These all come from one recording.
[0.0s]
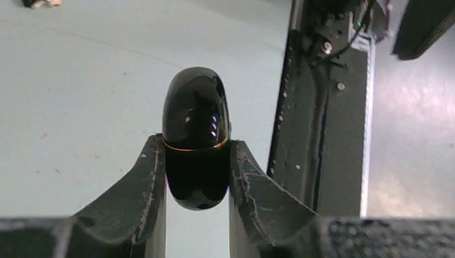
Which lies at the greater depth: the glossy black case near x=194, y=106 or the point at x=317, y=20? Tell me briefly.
That's the point at x=317, y=20.

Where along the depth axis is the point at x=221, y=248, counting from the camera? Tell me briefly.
Roughly 0.430 metres from the viewpoint.

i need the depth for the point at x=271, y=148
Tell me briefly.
Somewhere near 0.483 metres.

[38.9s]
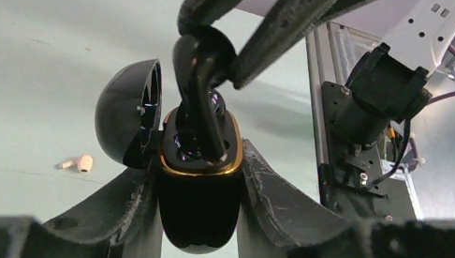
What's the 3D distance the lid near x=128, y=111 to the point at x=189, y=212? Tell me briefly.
~0.029 metres

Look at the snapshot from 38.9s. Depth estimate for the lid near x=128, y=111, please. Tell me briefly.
It's roughly 0.096 metres from the lens.

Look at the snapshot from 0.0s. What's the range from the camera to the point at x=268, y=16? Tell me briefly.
0.535 metres, roughly.

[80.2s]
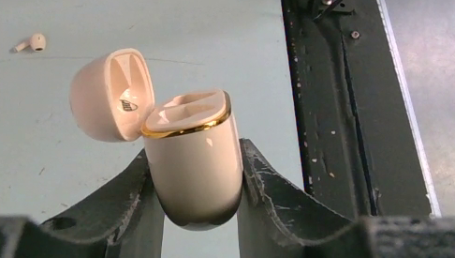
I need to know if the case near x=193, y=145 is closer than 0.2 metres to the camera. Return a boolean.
True

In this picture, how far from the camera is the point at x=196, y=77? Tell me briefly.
Estimated at 0.420 metres.

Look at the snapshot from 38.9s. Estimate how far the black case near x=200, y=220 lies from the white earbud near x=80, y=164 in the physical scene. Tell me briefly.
Best guess: 0.342 metres.

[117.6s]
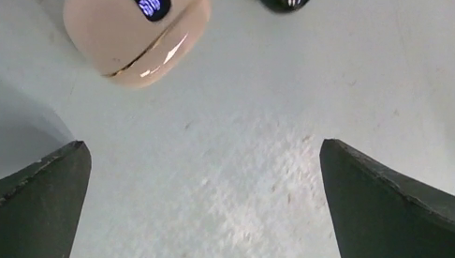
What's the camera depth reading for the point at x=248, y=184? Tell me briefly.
Depth: 0.224 metres.

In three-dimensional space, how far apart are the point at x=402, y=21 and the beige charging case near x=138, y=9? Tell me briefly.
Straight line: 0.229 metres.

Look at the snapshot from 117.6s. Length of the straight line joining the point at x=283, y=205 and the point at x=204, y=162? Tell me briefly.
About 0.073 metres apart.

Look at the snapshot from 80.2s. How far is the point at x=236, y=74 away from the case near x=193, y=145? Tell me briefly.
The distance is about 0.344 metres.

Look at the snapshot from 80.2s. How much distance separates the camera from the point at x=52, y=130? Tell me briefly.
The point at x=52, y=130 sits about 0.371 metres away.

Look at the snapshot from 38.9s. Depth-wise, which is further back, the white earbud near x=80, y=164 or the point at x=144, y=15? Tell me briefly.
The point at x=144, y=15, it's more distant.

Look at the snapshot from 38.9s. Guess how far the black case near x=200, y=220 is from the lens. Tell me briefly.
The black case near x=200, y=220 sits about 0.104 metres away.

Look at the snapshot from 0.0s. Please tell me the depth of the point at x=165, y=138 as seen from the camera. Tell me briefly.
Roughly 0.129 metres from the viewpoint.

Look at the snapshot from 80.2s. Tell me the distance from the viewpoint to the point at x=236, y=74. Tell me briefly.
Its depth is about 0.429 metres.

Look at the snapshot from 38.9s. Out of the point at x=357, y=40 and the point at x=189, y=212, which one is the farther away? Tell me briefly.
The point at x=357, y=40, it's more distant.

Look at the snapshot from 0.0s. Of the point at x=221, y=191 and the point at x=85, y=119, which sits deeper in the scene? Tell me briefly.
The point at x=85, y=119, by depth.

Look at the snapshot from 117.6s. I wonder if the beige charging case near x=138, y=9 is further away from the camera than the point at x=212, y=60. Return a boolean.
False

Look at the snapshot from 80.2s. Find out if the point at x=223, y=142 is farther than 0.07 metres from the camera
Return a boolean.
True

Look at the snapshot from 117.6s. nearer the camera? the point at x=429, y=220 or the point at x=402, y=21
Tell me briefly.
The nearer one is the point at x=429, y=220.

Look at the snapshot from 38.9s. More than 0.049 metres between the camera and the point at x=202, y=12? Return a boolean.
True

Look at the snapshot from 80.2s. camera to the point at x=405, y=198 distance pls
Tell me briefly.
Roughly 0.403 metres from the viewpoint.

